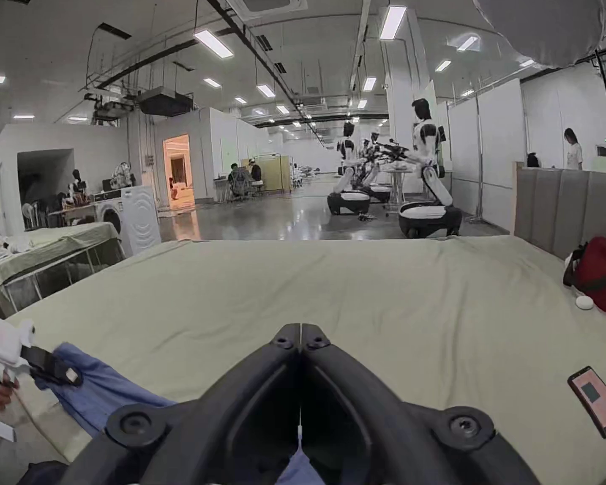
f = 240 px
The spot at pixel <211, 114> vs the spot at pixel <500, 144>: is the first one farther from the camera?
Yep

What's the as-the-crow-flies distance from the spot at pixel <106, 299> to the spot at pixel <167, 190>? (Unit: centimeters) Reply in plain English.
Around 792 cm.

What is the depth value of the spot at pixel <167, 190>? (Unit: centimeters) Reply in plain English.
Depth: 721 cm.

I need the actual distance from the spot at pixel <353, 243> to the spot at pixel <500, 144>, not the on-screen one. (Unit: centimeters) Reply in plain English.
Roughly 268 cm in a straight line.

